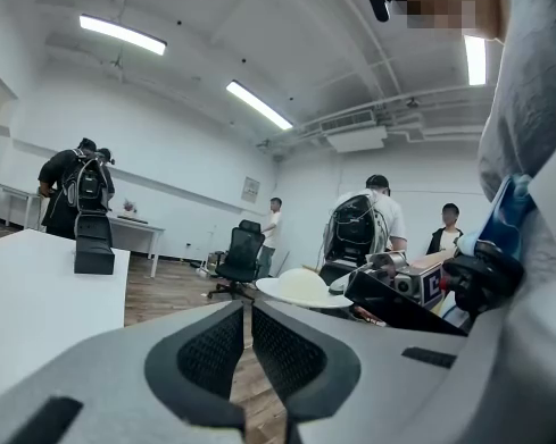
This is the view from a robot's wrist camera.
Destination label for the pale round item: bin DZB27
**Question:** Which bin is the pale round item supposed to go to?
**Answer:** Bin DZB27

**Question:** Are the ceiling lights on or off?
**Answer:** The ceiling lights are switched on.

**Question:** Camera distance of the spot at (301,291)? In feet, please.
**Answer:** Approx. 0.8 feet.

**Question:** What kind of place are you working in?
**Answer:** I'm in a white-walled indoor room with tables, an office chair and several people.

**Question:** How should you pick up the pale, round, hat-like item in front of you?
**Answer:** Gently, by its rim

